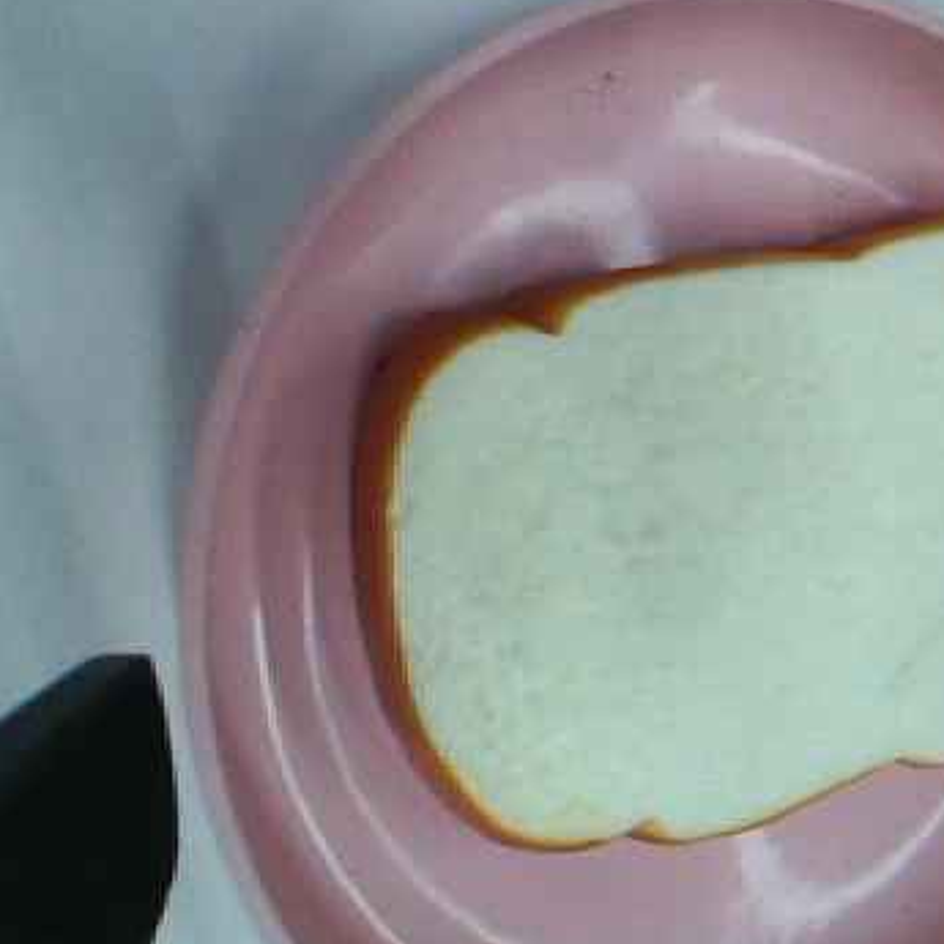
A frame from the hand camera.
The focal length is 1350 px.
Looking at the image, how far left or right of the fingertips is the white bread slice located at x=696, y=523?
right by 13 mm

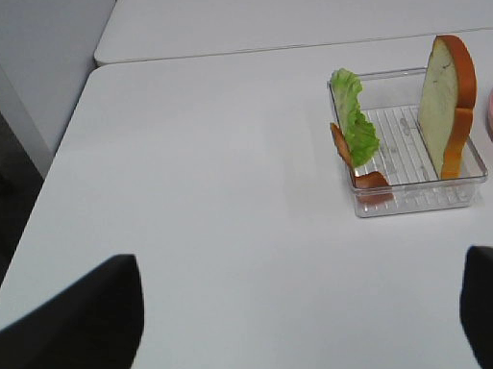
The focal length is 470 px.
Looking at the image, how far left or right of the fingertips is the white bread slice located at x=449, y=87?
right by 151 mm

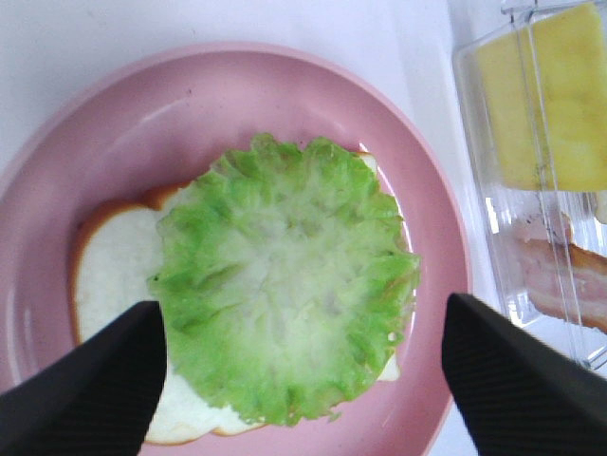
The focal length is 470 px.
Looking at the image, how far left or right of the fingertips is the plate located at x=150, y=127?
left by 57 mm

